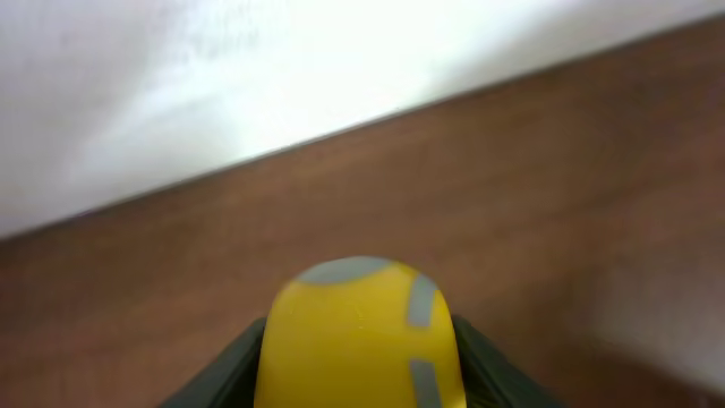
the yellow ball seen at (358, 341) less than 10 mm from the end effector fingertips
No

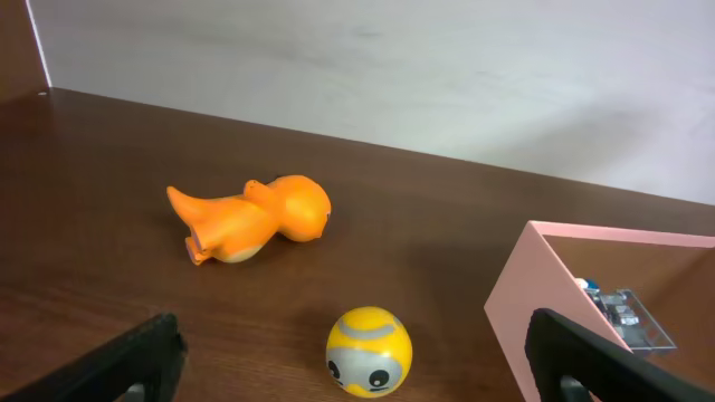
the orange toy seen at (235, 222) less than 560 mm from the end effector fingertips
Yes

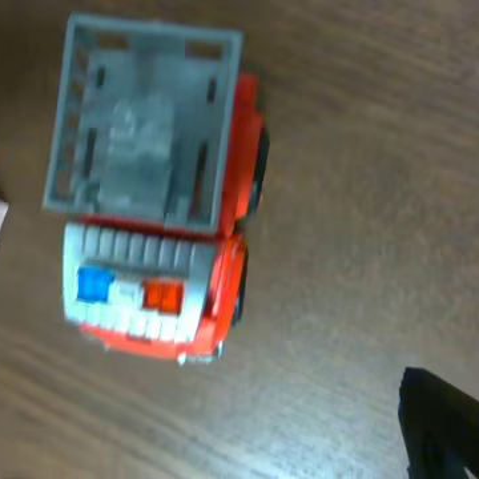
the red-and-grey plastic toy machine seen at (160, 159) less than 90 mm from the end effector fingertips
Yes

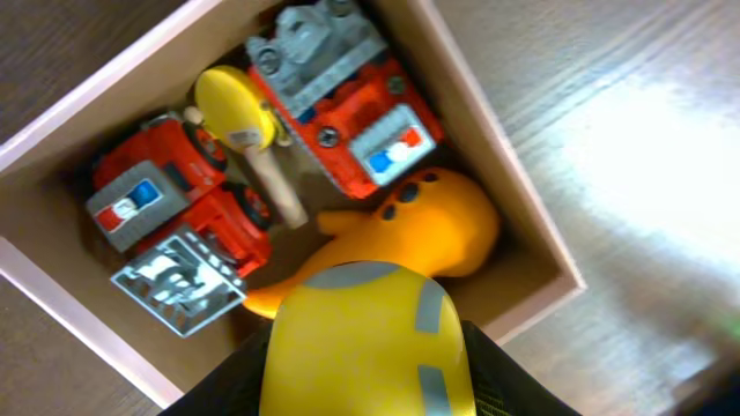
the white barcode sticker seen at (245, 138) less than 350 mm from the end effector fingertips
Yes

